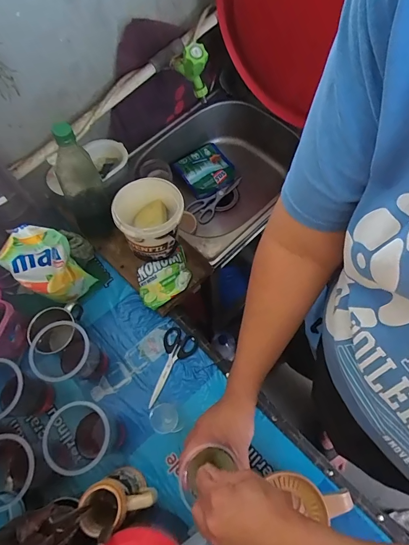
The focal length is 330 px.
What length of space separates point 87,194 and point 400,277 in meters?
0.60

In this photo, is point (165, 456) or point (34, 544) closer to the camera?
point (34, 544)

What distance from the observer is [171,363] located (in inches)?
24.61

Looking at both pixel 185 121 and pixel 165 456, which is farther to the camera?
pixel 185 121

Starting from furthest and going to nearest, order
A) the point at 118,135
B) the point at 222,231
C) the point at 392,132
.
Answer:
1. the point at 222,231
2. the point at 118,135
3. the point at 392,132

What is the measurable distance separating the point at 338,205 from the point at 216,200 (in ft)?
2.32

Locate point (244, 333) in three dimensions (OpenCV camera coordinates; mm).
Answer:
(50, 76, 414)

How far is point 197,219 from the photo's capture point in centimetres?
94.1

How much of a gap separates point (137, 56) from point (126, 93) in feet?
0.34

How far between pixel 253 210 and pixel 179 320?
0.47 meters

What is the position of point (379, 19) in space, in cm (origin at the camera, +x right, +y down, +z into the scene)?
(9.8, -14.1, 18.4)

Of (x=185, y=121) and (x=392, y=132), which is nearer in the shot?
(x=392, y=132)

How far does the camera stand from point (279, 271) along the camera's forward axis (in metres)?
0.38

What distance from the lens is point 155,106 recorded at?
33.89 inches

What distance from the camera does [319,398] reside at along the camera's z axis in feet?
1.43

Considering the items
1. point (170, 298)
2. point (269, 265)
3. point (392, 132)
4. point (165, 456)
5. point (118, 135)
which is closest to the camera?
point (392, 132)

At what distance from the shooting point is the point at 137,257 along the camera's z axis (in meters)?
0.70

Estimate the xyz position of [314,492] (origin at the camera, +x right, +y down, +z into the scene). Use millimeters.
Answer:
(163, 325, 488)

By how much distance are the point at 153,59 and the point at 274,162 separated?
17.16 inches

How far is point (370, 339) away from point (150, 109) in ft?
2.59

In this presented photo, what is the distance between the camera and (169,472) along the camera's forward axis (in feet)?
1.83

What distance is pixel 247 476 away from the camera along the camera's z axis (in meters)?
0.38

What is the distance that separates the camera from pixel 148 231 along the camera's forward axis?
1.969ft
